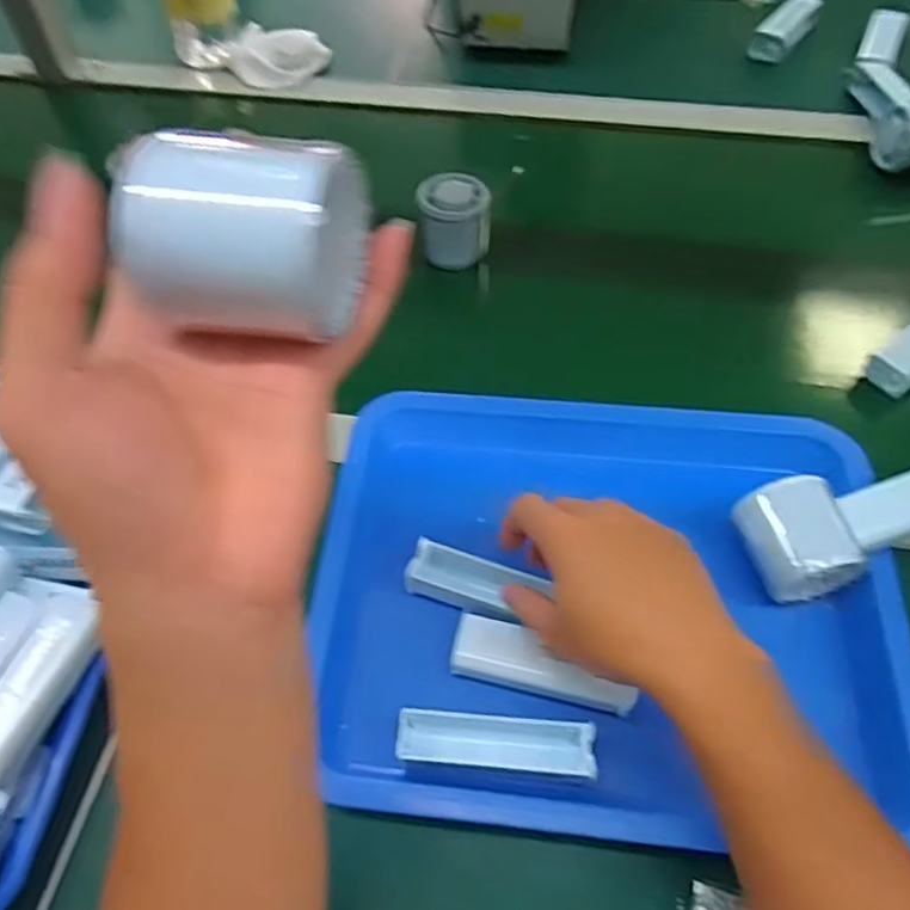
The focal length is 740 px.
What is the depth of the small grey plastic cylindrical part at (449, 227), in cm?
62.8
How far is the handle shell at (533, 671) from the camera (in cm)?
41.8
